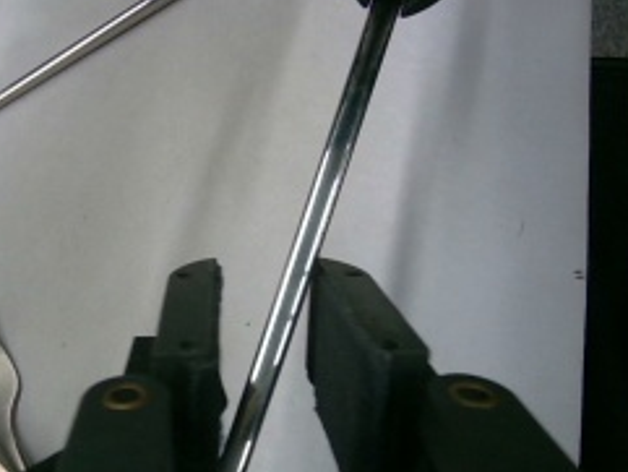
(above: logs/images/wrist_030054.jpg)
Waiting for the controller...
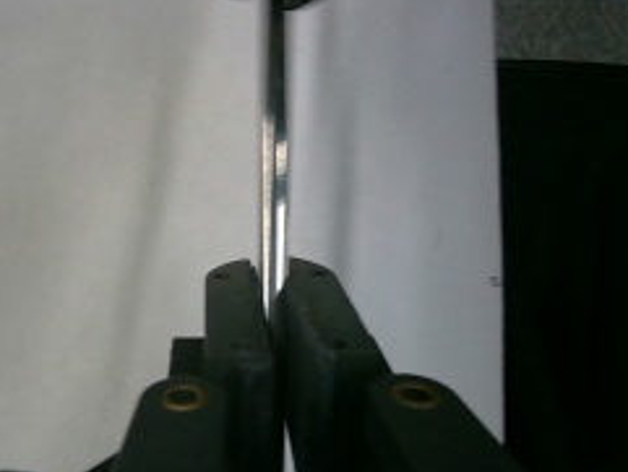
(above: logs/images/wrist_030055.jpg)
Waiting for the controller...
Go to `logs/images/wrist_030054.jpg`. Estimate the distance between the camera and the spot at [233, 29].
approx. 20.3 cm
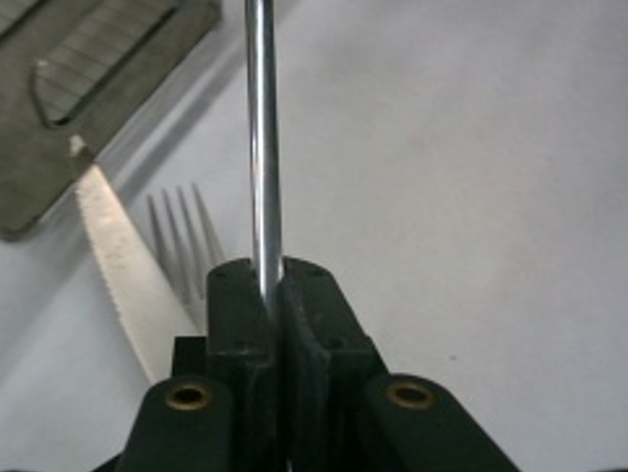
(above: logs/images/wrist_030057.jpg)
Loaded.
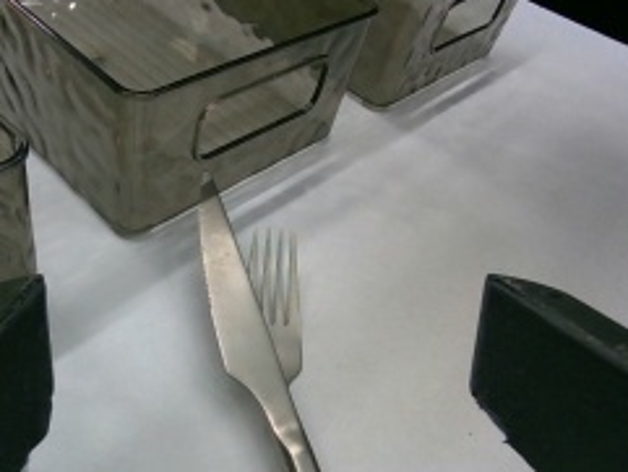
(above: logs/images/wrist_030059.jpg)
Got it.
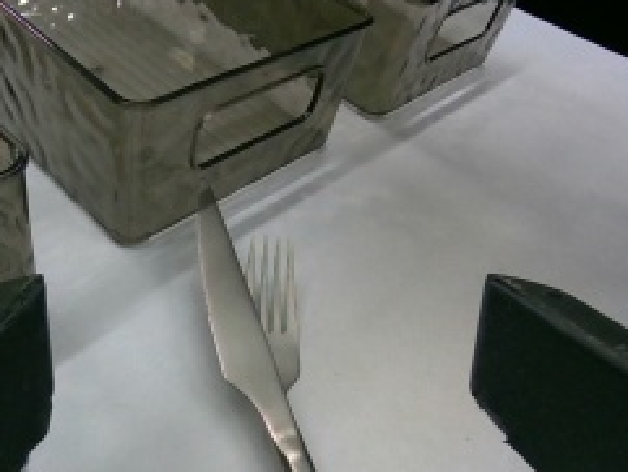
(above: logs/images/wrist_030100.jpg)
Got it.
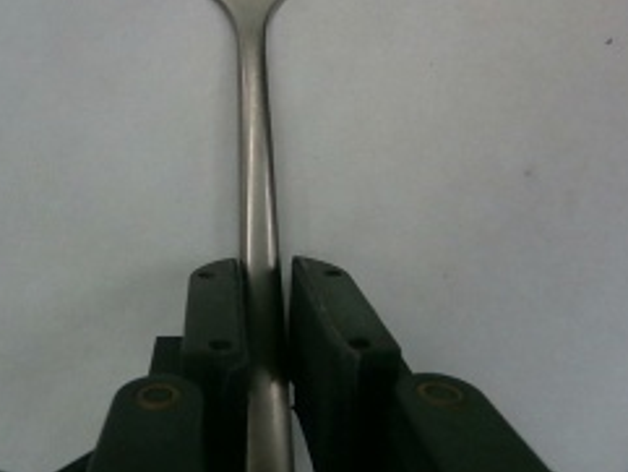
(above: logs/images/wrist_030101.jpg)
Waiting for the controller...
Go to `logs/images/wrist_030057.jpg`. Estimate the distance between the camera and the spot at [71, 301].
approx. 19.1 cm
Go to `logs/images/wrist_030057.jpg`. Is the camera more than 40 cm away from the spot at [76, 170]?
no
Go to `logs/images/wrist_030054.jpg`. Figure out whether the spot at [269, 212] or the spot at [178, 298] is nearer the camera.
the spot at [178, 298]
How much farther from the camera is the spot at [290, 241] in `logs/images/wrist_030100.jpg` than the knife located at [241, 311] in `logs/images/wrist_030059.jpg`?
6.5 cm
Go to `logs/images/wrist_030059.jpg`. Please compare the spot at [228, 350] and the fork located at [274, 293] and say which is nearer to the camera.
the spot at [228, 350]
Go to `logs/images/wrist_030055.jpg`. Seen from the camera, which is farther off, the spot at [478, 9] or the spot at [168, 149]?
the spot at [478, 9]
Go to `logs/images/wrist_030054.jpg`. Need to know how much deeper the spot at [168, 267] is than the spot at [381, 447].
approx. 9.2 cm
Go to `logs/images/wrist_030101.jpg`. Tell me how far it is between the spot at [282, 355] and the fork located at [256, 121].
approx. 4.5 cm
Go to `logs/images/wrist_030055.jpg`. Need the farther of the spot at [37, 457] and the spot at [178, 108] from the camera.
the spot at [178, 108]
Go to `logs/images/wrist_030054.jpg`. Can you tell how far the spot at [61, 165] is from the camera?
approx. 17.9 cm
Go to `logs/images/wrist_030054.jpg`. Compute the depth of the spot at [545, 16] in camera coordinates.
approx. 20.9 cm
